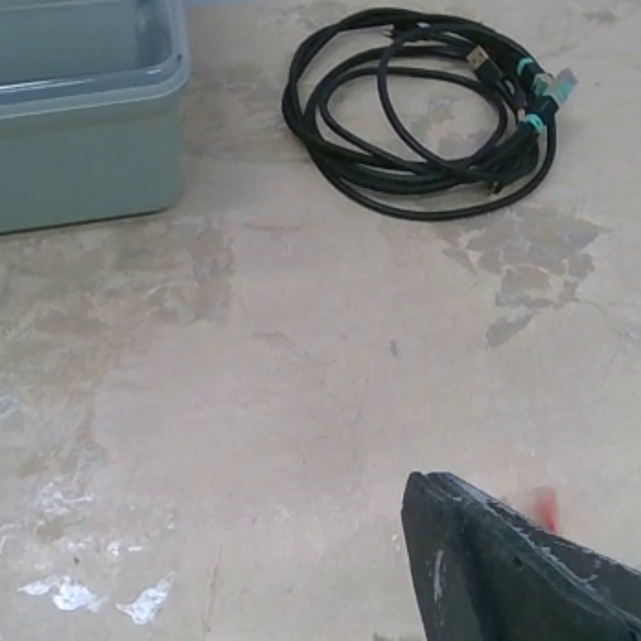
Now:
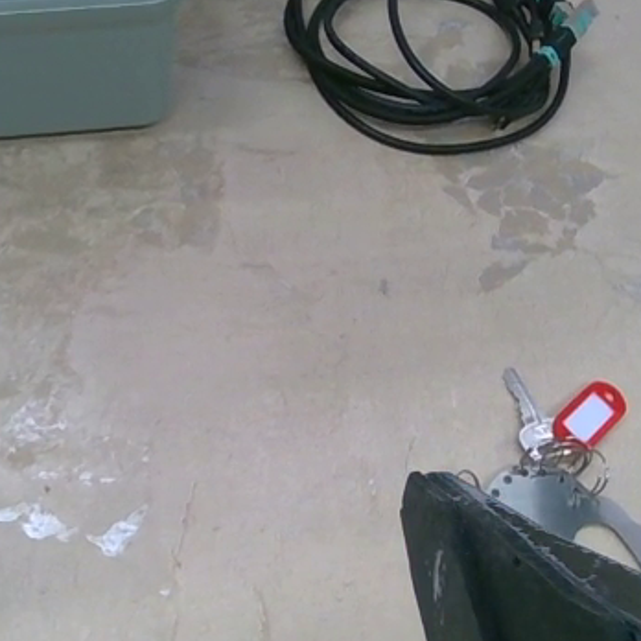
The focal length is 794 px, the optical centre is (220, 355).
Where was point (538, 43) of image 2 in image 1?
[523, 112]
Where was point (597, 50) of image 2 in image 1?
[581, 115]
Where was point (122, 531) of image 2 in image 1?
[151, 598]
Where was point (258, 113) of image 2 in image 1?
[263, 193]
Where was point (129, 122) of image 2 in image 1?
[142, 209]
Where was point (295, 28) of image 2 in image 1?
[293, 114]
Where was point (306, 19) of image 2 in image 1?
[303, 105]
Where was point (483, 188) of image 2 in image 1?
[482, 249]
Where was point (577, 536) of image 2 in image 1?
hidden
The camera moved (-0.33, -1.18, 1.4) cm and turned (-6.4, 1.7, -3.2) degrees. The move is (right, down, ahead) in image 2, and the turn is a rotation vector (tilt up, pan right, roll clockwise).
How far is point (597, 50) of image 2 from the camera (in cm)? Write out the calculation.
Same point in image 1: (581, 115)
Lens distortion: small
With the camera's turn undone = (581, 115) rotated by (6.4, -1.7, 3.2) degrees = (582, 39)
Parallax in x = 582 − 597 = -15 px
Pixels from centre = 582 − 220 = 362 px
Depth = (focal length × move right − pixels from centre × move ahead) ÷ parallax = (794 × (-0.33) − 362 × 1.4) ÷ (-15) = (-262.02 − 506.8) ÷ (-15) = -768.82 ÷ (-15) = 51.3 cm
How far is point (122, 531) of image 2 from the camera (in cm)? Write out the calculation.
Same point in image 1: (151, 598)
Lens distortion: small
With the camera's turn undone = (151, 598) rotated by (6.4, -1.7, 3.2) degrees = (119, 500)
Parallax in y = 500 − 531 = -31 px
Pixels from centre = 500 − 355 = 145 px
Depth = (focal length × move down − pixels from centre × move ahead) ÷ parallax = (794 × (-1.18) − 145 × 1.4) ÷ (-31) = (-936.92 − 203) ÷ (-31) = -1139.92 ÷ (-31) = 36.8 cm
